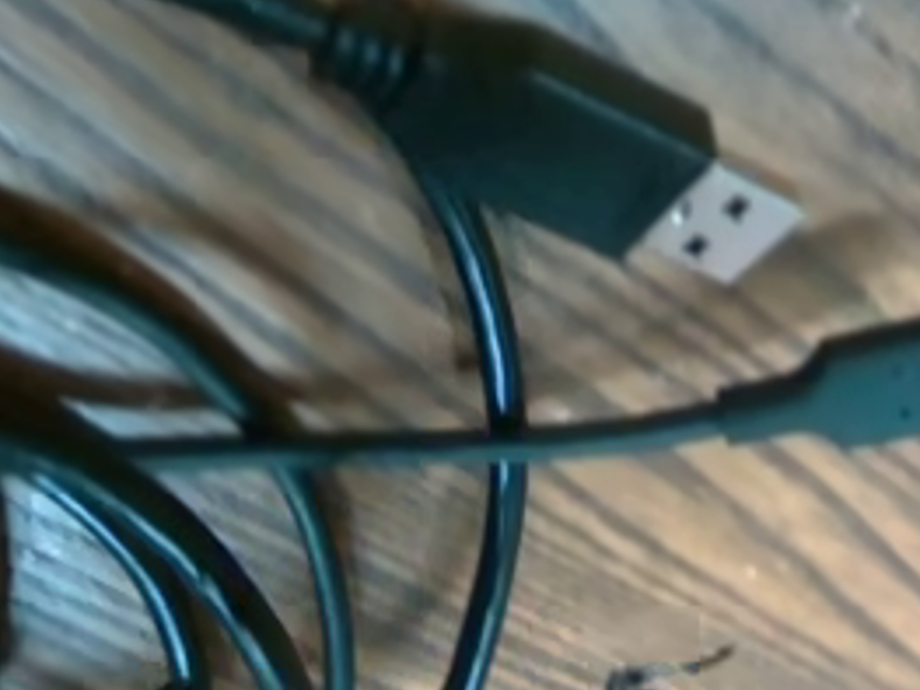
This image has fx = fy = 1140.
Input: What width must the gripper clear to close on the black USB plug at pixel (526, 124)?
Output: 1.9 centimeters
